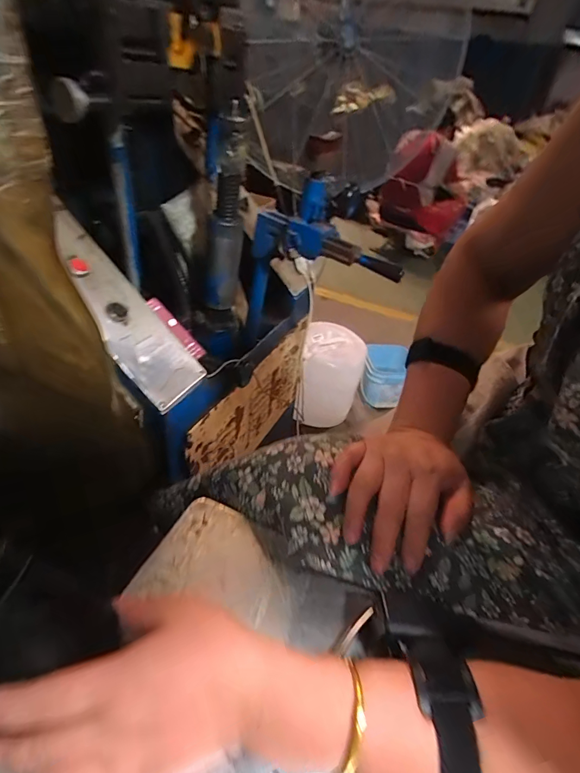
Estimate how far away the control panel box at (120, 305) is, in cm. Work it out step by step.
Opposite edges: (53, 201), (204, 377)
Real size ≈ 40.4 cm
Size in the image = √((204 − 53)² + (377 − 201)²) = 232 px
Focal length ≈ 400 px
Distance from the camera = focal length × real size / size in the image = 400 × 40.4 / 232 = 69.7 cm
